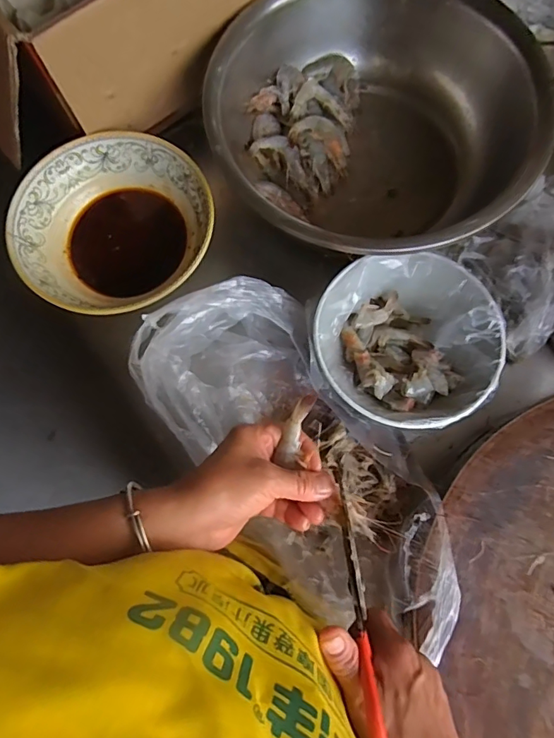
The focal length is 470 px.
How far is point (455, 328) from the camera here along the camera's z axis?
1.603 feet

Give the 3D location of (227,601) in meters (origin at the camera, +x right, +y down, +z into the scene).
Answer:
(-0.029, 0.133, 0.269)

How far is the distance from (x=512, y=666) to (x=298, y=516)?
238 mm

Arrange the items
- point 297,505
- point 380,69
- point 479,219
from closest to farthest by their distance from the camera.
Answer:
point 297,505 → point 479,219 → point 380,69

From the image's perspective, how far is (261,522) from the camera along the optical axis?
0.44 metres

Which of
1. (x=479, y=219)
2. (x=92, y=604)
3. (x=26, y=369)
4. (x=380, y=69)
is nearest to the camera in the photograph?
(x=92, y=604)

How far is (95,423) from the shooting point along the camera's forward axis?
1283 mm

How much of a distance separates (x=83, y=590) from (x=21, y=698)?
5.7 centimetres

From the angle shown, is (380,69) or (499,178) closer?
(499,178)

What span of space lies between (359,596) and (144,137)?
0.53m

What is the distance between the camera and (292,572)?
41.8 centimetres

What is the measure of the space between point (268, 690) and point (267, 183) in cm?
54.2

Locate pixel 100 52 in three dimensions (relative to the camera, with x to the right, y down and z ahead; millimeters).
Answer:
(-183, -329, 489)

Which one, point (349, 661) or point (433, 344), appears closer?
point (349, 661)

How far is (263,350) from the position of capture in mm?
498

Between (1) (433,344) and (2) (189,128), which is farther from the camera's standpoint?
(2) (189,128)

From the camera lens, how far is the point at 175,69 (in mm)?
551

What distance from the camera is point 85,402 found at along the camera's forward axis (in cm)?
127.9

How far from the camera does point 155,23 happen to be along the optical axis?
49.7 centimetres

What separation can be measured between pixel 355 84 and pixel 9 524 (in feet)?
2.15

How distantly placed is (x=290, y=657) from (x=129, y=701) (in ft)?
0.34

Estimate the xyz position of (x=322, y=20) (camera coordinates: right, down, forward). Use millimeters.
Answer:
(55, -421, 570)

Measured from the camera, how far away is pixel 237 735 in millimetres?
191
